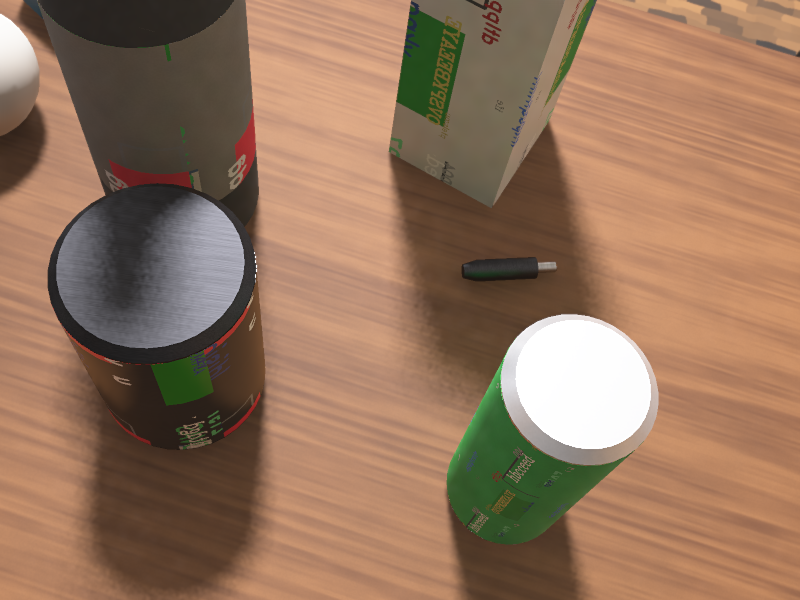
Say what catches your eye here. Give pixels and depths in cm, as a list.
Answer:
- can (551, 427): 29.2 cm

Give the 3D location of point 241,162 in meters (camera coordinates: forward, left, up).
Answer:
(0.419, 0.072, 0.063)

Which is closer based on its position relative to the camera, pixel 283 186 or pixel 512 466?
pixel 512 466

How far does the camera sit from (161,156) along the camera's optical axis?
381 mm

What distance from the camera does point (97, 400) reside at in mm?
419

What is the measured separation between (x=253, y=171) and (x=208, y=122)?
7.2 cm

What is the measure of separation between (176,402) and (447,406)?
0.443 ft

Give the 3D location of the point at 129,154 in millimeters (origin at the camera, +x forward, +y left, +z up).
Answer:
(381, 112, 60)

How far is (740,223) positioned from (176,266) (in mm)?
314

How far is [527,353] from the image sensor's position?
30.2 centimetres

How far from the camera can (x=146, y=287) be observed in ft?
1.069

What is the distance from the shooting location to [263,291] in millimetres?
451

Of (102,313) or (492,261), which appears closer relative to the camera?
(102,313)

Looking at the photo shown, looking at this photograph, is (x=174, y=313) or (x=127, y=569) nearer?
(x=174, y=313)

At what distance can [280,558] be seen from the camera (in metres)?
0.396

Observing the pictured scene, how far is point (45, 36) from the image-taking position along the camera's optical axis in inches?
19.95

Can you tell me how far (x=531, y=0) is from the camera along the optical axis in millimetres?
359
